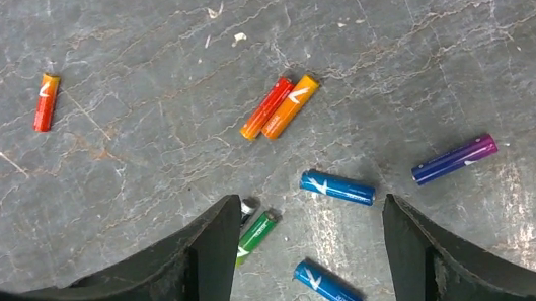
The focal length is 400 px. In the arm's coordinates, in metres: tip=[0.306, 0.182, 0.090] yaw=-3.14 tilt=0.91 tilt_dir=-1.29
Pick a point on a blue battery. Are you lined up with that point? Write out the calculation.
Blue battery: pixel (314, 181)
Where the gripper would land if lowered straight down: (354, 188)
Error right in the image ~ -0.023 m
Error up in the image ~ 0.003 m
Image right, in the arm's axes = (cos(yaw), sin(yaw)) = (cos(-3.14), sin(-3.14)) = (-1.000, -0.002)
Image up, in the arm's axes = (-sin(yaw), cos(yaw)) = (0.002, -1.000)
Move = error right * image right + error up * image up = -0.023 * (-1.000, -0.002) + 0.003 * (0.002, -1.000) = (0.023, -0.003) m
Target = tip + move = (0.306, 0.182) + (0.023, -0.003) = (0.329, 0.179) m
Distance to move = sqrt(0.023**2 + (-0.003)**2) = 0.023 m
Lined up (within 0.02 m)? 0.023 >= 0.02, so no
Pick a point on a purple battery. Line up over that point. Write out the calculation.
Purple battery: pixel (481, 147)
Where the gripper would land if lowered straight down: (354, 188)
Error right in the image ~ 0.064 m
Error up in the image ~ 0.022 m
Image right, in the arm's axes = (cos(yaw), sin(yaw)) = (cos(-3.14), sin(-3.14)) = (-1.000, -0.002)
Image up, in the arm's axes = (-sin(yaw), cos(yaw)) = (0.002, -1.000)
Move = error right * image right + error up * image up = 0.064 * (-1.000, -0.002) + 0.022 * (0.002, -1.000) = (-0.064, -0.022) m
Target = tip + move = (0.306, 0.182) + (-0.064, -0.022) = (0.242, 0.160) m
Distance to move = sqrt((-0.064)**2 + (-0.022)**2) = 0.068 m
Lined up before the move (within 0.02 m)? 0.068 >= 0.02, so no
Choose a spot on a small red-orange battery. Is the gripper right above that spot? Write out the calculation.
Small red-orange battery: pixel (51, 81)
Where the gripper would land if lowered straight down: (354, 188)
Error right in the image ~ -0.224 m
Error up in the image ~ 0.072 m
Image right, in the arm's axes = (cos(yaw), sin(yaw)) = (cos(-3.14), sin(-3.14)) = (-1.000, -0.002)
Image up, in the arm's axes = (-sin(yaw), cos(yaw)) = (0.002, -1.000)
Move = error right * image right + error up * image up = -0.224 * (-1.000, -0.002) + 0.072 * (0.002, -1.000) = (0.224, -0.072) m
Target = tip + move = (0.306, 0.182) + (0.224, -0.072) = (0.530, 0.110) m
Distance to move = sqrt(0.224**2 + (-0.072)**2) = 0.235 m
Lined up (within 0.02 m)? 0.235 >= 0.02, so no
